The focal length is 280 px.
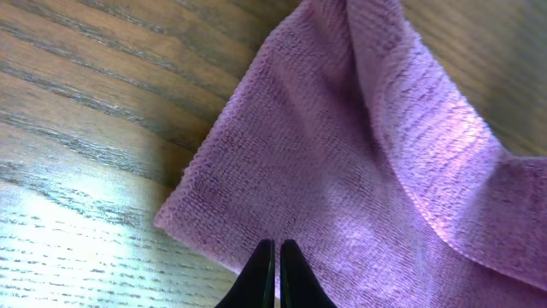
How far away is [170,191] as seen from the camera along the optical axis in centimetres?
10.5

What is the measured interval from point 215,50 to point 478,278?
0.570 ft

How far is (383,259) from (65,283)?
0.425 feet

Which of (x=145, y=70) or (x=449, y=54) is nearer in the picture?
(x=145, y=70)

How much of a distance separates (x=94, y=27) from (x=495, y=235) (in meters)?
0.199

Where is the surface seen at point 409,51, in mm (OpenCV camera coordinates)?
(54, -42, 112)

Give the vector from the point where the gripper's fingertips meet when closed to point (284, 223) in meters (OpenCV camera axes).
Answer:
(0.005, -0.005, 0.020)

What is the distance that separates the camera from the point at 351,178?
12.2cm

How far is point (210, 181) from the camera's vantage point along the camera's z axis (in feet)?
0.342

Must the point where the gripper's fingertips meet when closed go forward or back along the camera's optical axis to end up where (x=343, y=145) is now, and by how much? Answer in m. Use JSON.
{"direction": "forward", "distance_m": 0.024}

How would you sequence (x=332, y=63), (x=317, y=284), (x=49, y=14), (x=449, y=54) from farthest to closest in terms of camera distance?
(x=449, y=54) → (x=332, y=63) → (x=49, y=14) → (x=317, y=284)

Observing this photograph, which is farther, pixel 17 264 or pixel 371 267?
pixel 371 267

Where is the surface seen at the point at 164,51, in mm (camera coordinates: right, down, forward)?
(-39, -36, 97)

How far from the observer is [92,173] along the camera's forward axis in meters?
0.096

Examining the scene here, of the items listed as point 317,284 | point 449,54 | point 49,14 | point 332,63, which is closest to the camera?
point 317,284

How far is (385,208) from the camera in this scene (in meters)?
0.128

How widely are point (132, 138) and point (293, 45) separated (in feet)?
0.225

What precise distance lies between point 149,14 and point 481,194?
169 millimetres

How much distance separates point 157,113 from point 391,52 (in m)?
0.093

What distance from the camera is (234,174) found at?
0.107m

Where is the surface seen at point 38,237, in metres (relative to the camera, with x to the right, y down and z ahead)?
(-0.081, 0.028, 0.093)

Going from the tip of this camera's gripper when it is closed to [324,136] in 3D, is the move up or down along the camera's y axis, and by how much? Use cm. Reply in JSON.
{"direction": "up", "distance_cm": 4.1}

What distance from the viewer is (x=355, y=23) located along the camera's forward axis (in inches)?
4.29

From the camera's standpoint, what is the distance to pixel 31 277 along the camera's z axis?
0.094 metres

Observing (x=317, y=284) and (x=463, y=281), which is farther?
(x=463, y=281)

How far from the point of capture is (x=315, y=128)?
0.376ft

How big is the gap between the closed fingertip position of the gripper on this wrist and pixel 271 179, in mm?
29
